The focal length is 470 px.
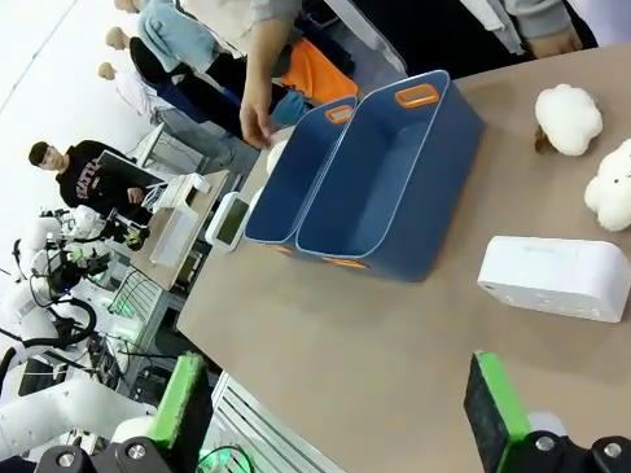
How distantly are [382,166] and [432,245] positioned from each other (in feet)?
0.741

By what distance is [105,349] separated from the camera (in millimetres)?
2466

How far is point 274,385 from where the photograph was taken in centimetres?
71.0

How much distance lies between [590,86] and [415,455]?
18.48 inches

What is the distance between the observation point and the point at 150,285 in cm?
232.0

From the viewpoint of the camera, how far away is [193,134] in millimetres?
4241

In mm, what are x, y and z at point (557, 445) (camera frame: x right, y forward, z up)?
(53, 87, -46)

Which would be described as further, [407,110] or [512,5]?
[407,110]

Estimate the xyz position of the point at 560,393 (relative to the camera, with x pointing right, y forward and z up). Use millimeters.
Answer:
(215, 359, -138)

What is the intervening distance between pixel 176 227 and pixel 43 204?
3.308 metres

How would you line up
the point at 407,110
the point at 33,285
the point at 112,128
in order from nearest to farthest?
the point at 407,110 → the point at 33,285 → the point at 112,128

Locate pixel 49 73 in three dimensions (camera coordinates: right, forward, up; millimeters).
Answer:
(-3075, 4614, 1881)

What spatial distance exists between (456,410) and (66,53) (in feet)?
18.882

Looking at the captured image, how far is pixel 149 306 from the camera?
7.127 feet

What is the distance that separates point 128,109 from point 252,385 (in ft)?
17.011

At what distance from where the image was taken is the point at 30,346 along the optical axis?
963mm

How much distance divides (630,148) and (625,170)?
0.027 m

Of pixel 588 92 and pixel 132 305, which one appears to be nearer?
pixel 588 92

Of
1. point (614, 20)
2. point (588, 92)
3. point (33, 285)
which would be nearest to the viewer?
point (588, 92)

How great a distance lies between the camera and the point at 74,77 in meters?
4.781

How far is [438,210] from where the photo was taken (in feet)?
1.811

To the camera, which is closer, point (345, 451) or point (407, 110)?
point (345, 451)

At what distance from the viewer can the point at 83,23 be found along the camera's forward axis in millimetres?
4789
